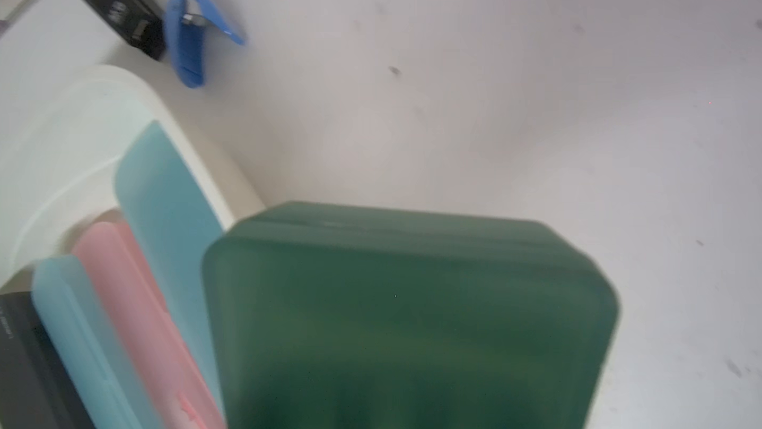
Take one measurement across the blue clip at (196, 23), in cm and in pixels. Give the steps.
Real size ≈ 4.7 cm
Opposite edges: (167, 49), (217, 7)
Apparent size = sqrt((217 - 167)^2 + (49 - 7)^2) = 65 px
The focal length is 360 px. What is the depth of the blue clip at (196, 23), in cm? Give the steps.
Distance from the camera = focal length * real size / apparent size = 360 * 4.7 / 65 = 26.0 cm
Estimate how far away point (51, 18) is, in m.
0.300
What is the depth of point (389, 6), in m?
0.218
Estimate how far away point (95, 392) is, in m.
0.274
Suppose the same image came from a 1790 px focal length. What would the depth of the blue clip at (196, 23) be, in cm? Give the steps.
Distance from the camera = focal length * real size / apparent size = 1790 * 4.7 / 65 = 129.4 cm
